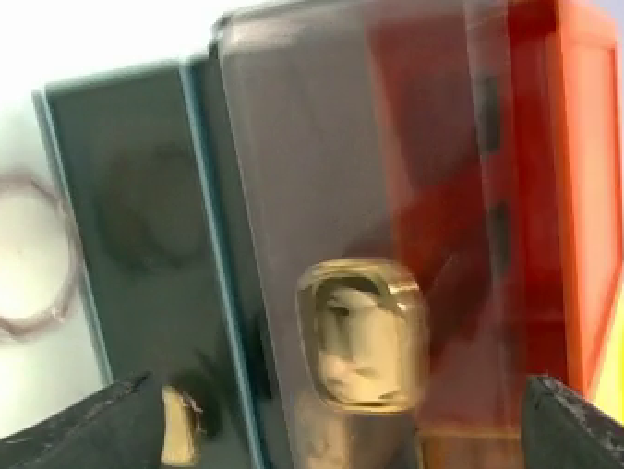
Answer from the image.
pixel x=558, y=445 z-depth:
11 cm.
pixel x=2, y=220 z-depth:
29 cm.
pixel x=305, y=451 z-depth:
20 cm.
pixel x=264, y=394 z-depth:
33 cm.
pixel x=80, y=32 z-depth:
38 cm.
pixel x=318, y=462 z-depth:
20 cm.
